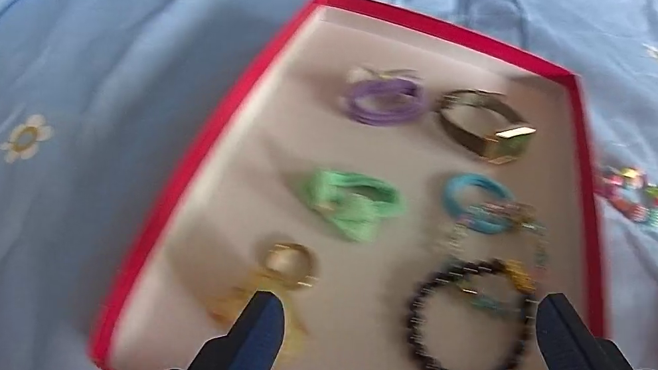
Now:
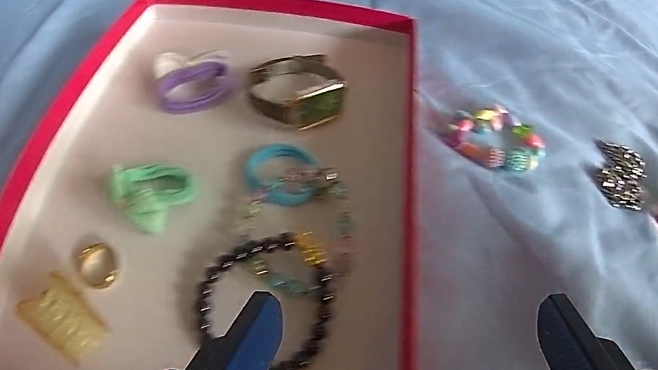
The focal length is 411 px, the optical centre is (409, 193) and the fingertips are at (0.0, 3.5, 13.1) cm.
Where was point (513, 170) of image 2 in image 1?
[652, 226]
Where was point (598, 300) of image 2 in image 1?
out of view
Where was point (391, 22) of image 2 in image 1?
[556, 74]
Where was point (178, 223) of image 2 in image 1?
[382, 235]
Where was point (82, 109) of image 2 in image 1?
[255, 99]
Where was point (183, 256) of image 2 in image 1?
[386, 268]
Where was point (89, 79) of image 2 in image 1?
[265, 70]
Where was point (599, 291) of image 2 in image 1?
out of view
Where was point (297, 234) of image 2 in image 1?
[507, 261]
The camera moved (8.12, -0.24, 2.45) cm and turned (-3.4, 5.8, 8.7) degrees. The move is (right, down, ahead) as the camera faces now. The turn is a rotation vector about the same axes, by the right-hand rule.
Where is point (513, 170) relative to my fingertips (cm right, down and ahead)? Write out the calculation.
Match in image 1: (652, 226)
Lens distortion: too large to triangulate
Estimated depth ~ 24.5 cm
Right of the camera ~ 6.4 cm
Down from the camera ~ -1.4 cm
From the fingertips = (right, down, depth) - fingertips = (6.4, -1.4, 24.5) - (0.0, 3.5, 13.1) = (6.4, -4.9, 11.4) cm
Is that point where the fingertips would close? no
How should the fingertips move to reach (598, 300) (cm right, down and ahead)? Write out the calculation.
Match in image 1: out of view, so can't triangulate
Estimated depth ~ 18.5 cm
Right of the camera ~ 9.5 cm
Down from the camera ~ 5.4 cm
From the fingertips = (right, down, depth) - fingertips = (9.5, 5.4, 18.5) - (0.0, 3.5, 13.1) = (9.5, 1.9, 5.4) cm
Is that point where the fingertips would close? no
